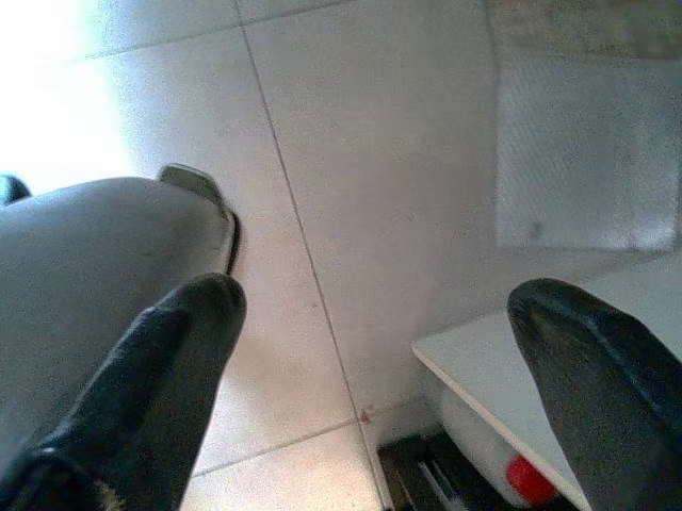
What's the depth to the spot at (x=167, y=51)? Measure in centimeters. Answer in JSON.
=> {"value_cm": 53.7}
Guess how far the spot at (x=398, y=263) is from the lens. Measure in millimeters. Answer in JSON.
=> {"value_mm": 610}
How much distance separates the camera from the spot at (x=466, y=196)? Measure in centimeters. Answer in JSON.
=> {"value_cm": 60.1}
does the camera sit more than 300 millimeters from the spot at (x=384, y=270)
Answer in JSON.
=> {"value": true}
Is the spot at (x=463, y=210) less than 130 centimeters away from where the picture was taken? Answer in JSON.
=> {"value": true}
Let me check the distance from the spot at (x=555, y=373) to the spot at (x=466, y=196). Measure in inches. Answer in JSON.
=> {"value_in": 21.4}
